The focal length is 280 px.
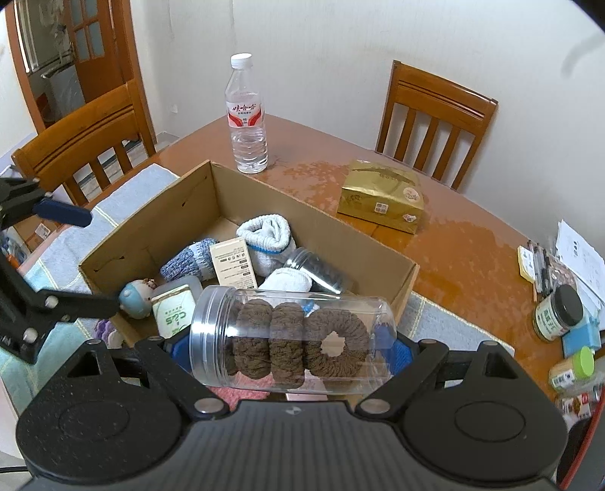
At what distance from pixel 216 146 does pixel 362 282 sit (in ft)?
1.41

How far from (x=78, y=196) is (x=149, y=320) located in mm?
535

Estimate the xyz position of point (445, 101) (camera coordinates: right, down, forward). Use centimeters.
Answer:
(51.1, -52.7, 73.0)

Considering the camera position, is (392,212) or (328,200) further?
(328,200)

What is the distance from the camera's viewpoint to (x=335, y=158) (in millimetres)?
538

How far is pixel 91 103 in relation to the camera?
0.50 metres

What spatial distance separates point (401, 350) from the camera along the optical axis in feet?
0.34

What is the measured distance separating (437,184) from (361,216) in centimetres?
22.7

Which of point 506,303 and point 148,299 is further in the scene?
point 506,303

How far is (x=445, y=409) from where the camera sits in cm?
5.1

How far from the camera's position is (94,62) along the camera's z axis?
1.33m

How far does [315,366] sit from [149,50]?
208.9 cm

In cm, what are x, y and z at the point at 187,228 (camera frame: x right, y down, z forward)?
(-14.5, -4.2, 36.8)

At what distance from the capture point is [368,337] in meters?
0.10

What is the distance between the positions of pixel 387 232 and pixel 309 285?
202 mm

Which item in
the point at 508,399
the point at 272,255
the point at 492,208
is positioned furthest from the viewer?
the point at 492,208

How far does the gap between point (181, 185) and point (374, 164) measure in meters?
0.29

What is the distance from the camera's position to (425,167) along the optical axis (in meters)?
0.97

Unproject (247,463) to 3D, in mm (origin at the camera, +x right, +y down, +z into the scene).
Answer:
(-8, 36, 39)

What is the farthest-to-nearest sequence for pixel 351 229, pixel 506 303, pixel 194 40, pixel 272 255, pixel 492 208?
pixel 194 40
pixel 492 208
pixel 506 303
pixel 272 255
pixel 351 229

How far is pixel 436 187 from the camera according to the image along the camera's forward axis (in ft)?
1.67

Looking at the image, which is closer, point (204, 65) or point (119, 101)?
point (119, 101)

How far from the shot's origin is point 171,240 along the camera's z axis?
0.35m
